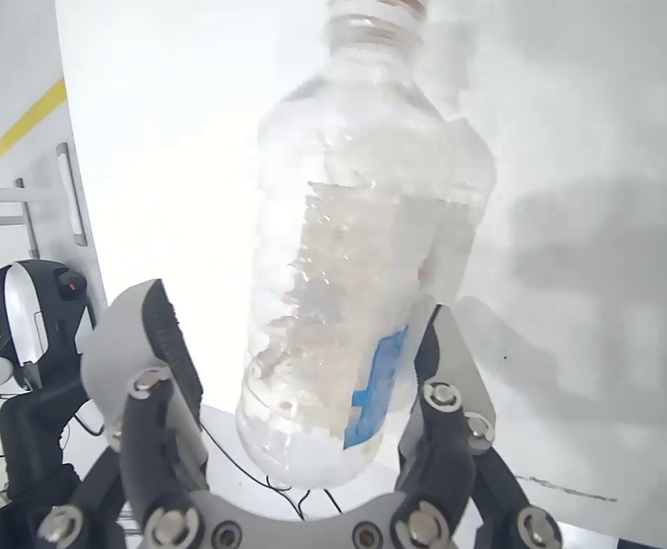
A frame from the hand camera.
Seen from the camera, the spot at pixel (15, 241) lies at a depth of 198.3 centimetres.
Taking depth into account, the spot at pixel (35, 177) and the spot at pixel (15, 241) are 67.2 centimetres apart.
The additional distance from the camera to the spot at pixel (35, 177), beyond the spot at pixel (512, 478), is 158.0 centimetres.
